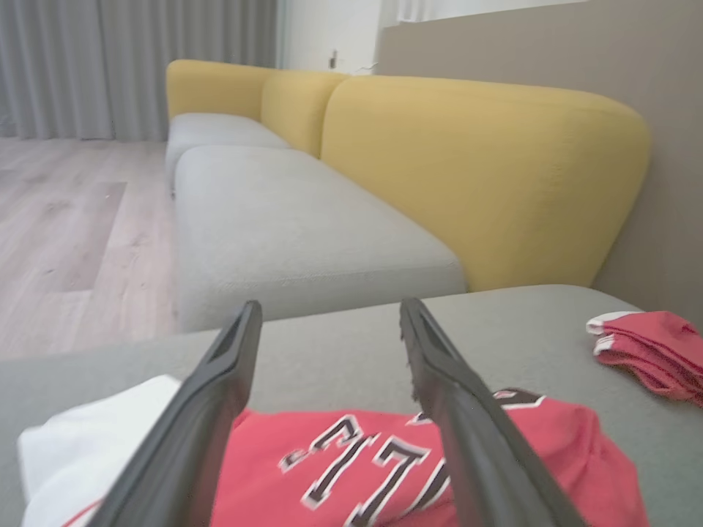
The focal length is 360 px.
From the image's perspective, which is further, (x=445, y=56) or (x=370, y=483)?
(x=445, y=56)

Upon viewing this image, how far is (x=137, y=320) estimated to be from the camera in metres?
0.947

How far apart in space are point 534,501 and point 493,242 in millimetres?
775

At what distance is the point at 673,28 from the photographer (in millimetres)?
730

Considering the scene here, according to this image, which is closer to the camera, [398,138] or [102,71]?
[398,138]

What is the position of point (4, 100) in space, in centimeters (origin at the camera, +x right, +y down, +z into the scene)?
(-278.2, -132.2, 262.3)

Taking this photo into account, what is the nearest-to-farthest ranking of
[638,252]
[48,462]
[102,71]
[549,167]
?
[48,462], [549,167], [638,252], [102,71]

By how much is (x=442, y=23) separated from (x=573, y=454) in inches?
59.49

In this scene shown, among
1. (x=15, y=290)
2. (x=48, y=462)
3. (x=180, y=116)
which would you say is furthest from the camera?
(x=180, y=116)

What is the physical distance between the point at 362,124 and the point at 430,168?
17.70 inches

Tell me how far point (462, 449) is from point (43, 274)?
1434mm

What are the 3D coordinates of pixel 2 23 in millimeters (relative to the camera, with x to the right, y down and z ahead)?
(-2609, -1819, 2422)

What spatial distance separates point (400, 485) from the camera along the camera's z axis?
0.178 meters

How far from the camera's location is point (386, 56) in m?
1.683

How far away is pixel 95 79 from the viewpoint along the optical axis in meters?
2.834

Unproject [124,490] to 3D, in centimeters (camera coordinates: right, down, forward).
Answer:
(-3.6, 3.6, 5.2)

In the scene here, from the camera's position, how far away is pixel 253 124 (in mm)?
2202

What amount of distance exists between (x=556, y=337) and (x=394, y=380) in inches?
9.89

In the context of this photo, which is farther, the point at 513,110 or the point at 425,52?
the point at 425,52

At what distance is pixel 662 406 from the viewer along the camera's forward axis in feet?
1.226

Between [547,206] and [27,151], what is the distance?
130.02 inches

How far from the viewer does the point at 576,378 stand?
0.394m

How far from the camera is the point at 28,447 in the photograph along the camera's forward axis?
22.0cm
